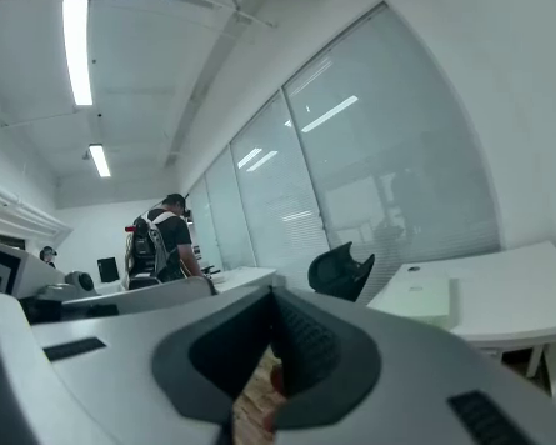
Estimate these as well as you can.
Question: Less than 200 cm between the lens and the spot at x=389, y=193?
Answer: yes

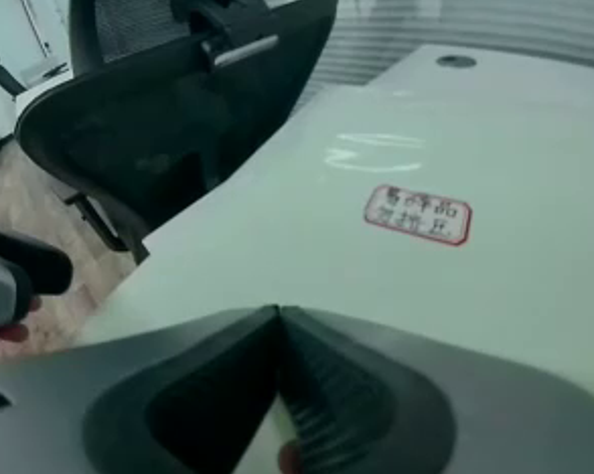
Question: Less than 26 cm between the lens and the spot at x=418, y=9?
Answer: no

